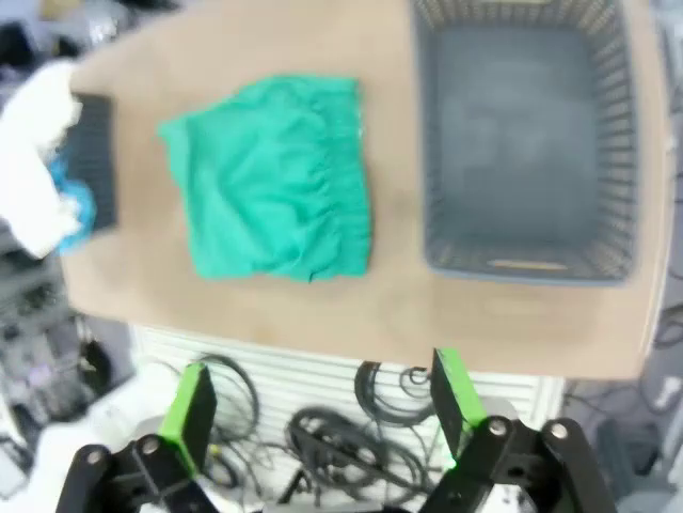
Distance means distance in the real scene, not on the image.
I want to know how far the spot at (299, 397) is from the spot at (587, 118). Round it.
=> 75 centimetres
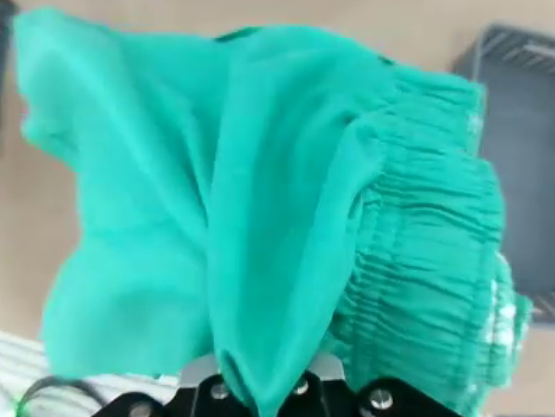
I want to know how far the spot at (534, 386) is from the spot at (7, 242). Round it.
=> 78 centimetres
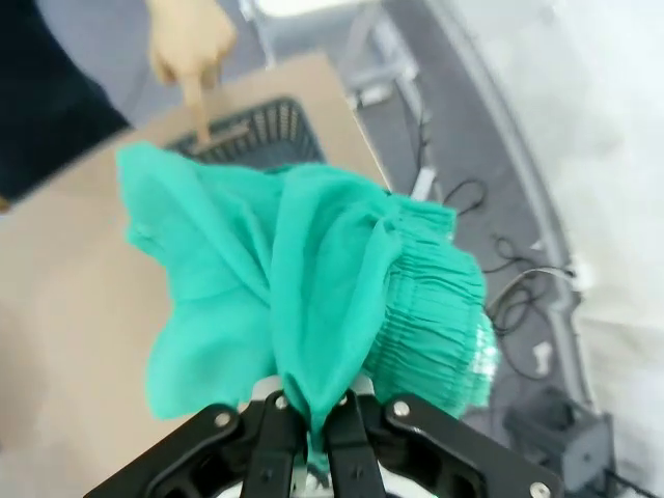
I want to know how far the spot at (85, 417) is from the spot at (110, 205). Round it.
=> 36 centimetres
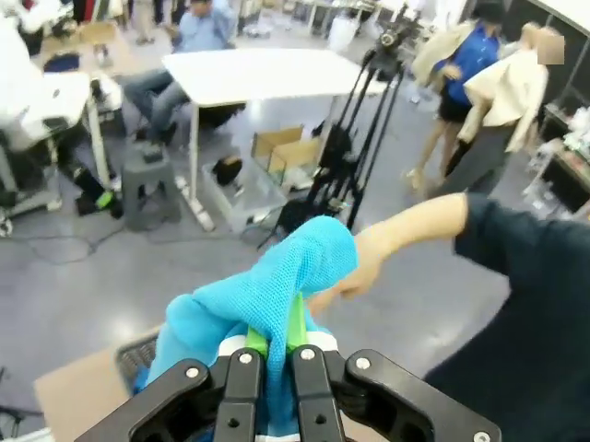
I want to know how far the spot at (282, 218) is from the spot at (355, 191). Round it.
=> 78 centimetres
